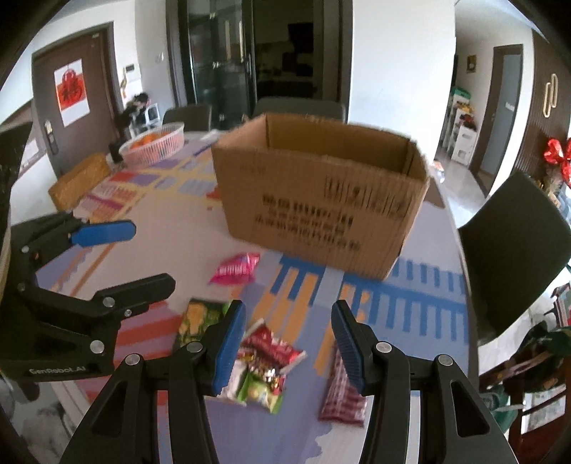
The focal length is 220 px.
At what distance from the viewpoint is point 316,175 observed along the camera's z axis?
196 millimetres

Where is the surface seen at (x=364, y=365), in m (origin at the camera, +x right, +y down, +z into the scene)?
(0.028, 0.044, 0.069)

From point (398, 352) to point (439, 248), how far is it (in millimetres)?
319

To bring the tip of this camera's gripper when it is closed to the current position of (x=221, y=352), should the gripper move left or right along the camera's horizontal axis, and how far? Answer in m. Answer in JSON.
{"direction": "left", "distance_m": 0.027}

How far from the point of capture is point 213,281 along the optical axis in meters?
0.239

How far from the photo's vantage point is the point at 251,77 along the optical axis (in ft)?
4.156

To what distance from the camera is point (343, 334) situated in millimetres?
94

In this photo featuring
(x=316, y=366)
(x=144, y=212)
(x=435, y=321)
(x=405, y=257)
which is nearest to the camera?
(x=316, y=366)

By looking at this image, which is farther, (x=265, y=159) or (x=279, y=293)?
(x=279, y=293)

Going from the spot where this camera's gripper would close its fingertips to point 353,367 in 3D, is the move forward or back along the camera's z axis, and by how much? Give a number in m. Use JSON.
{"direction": "back", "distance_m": 0.054}

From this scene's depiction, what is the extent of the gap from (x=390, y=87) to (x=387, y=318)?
51.33 inches

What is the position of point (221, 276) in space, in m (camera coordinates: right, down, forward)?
(-0.077, 0.034, 0.241)

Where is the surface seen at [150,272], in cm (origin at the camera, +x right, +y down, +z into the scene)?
(-20.9, 4.1, 28.4)

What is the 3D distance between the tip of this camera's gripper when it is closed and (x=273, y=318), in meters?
0.121

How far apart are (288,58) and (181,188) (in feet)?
11.666

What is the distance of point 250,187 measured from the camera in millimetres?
239

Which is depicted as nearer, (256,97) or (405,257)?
(405,257)

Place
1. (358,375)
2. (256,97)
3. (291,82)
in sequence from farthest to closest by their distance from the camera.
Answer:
(291,82)
(256,97)
(358,375)

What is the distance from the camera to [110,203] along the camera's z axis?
43.4 cm

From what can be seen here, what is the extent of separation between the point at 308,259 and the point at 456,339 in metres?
0.230

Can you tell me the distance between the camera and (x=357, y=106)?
1097 millimetres

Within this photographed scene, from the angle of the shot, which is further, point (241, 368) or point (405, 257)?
point (405, 257)

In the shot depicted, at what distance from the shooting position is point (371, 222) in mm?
207

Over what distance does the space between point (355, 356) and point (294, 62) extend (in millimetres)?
3857

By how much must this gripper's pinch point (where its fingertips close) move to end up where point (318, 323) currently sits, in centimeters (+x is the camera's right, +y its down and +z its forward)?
(3.2, 5.0, 10.5)

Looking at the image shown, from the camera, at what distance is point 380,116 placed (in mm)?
1081

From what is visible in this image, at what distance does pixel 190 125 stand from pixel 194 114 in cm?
5.6
